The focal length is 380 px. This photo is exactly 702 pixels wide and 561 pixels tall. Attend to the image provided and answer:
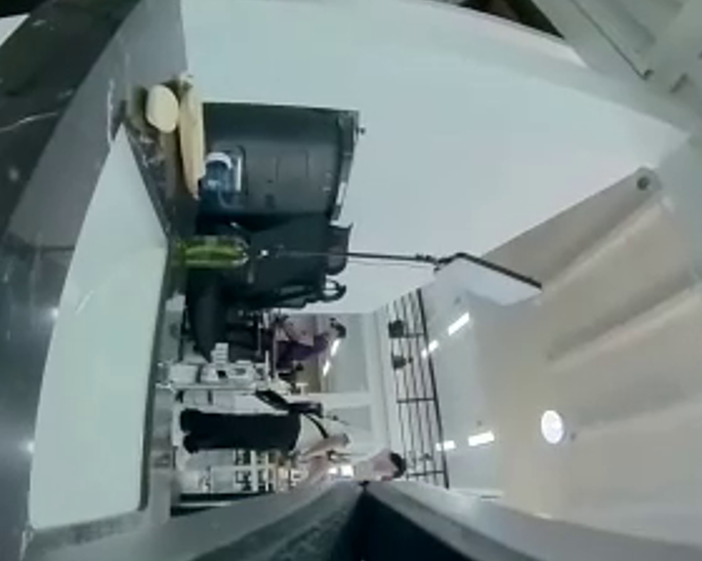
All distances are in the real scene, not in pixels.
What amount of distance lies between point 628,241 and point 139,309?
591.6cm

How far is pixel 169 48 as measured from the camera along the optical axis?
0.496 meters

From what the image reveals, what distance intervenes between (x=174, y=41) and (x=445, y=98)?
891mm

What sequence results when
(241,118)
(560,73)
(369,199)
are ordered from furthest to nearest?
(369,199)
(241,118)
(560,73)

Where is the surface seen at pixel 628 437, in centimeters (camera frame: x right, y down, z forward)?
(382.3, 214.8, 424.8)

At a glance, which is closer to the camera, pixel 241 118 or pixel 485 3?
pixel 241 118

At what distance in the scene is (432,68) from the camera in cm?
105.1

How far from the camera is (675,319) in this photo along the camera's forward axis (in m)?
3.895

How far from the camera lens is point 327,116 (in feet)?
4.875

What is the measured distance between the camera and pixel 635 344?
4396 mm

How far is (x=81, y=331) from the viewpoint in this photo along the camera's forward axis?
330 millimetres

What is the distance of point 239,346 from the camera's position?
1980 mm

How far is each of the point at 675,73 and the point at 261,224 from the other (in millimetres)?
2239

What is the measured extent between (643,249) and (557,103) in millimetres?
4598

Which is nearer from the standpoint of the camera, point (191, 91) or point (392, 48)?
point (191, 91)

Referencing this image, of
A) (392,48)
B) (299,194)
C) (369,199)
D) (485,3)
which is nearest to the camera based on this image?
(392,48)

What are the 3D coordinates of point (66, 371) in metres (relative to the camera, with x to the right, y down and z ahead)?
(-0.261, 0.082, 0.294)

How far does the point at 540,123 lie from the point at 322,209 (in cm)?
101.3

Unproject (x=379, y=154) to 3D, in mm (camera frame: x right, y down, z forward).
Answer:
(132, -589, 1699)

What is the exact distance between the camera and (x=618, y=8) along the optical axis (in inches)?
69.52

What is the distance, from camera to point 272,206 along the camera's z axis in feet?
5.612

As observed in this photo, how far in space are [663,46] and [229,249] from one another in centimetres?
217.5
